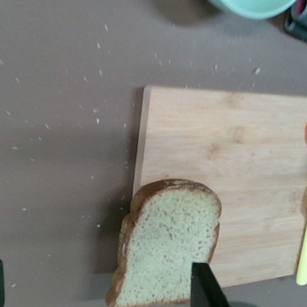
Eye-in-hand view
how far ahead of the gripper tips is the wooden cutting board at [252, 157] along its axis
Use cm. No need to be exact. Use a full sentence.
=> The forward distance from the fingertips along the gripper's pointing direction to the wooden cutting board at [252, 157] is 22 centimeters.
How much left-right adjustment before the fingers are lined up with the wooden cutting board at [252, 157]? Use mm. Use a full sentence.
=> The TCP must translate sideways to align with the wooden cutting board at [252, 157], by 157 millimeters to the right.
